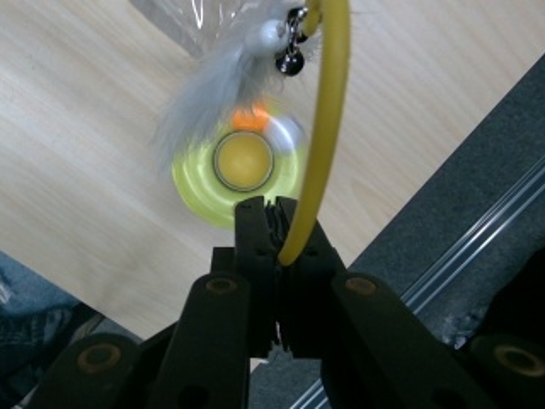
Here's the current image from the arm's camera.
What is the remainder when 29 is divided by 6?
5
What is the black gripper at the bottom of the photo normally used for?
Gripping and holding things
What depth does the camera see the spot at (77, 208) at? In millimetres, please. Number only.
317
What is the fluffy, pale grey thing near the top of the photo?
It is a tuft of soft feathers or fur.
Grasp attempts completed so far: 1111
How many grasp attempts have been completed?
1111 grasp attempts
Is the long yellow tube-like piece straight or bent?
Bent into a curve
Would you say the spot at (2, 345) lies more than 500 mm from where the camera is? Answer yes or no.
No.
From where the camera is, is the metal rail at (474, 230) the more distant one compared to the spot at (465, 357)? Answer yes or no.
Yes.
